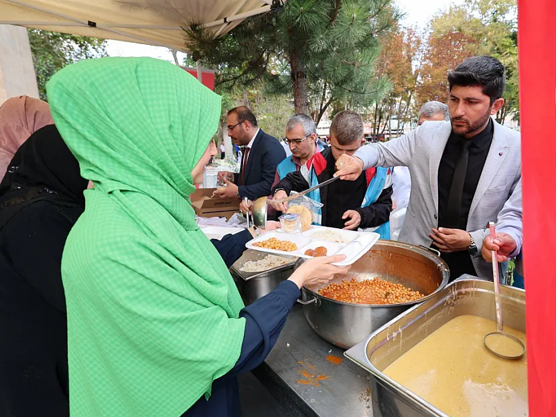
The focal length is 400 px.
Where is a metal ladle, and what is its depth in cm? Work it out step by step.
Location: (498, 307)
Edges: (490, 222), (504, 357)
Size in pixels = sqrt((504 - 490)^2 + (357 - 222)^2) = 136 px
Physical size ≈ 33.8 cm
Distance from the camera = focal length * physical size / size in pixels = 400 * 33.8 / 136 = 99.4 cm
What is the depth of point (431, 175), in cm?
145.6
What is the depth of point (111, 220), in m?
0.71
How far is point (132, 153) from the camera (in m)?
0.75
